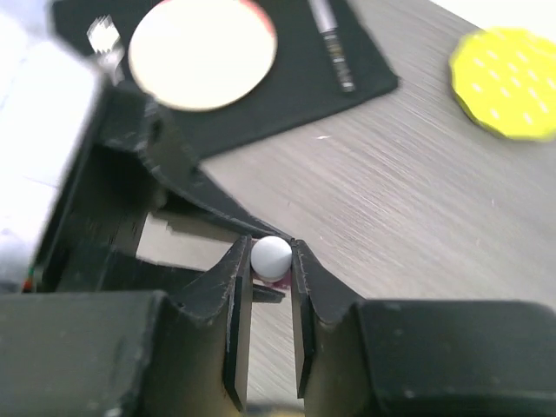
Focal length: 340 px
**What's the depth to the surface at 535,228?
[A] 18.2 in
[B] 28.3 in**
[A]

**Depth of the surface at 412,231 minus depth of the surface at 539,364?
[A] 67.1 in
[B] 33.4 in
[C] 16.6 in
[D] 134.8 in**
[C]

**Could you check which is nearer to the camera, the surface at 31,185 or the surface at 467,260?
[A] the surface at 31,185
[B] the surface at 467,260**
[A]

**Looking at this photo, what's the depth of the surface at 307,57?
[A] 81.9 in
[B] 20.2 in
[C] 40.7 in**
[B]

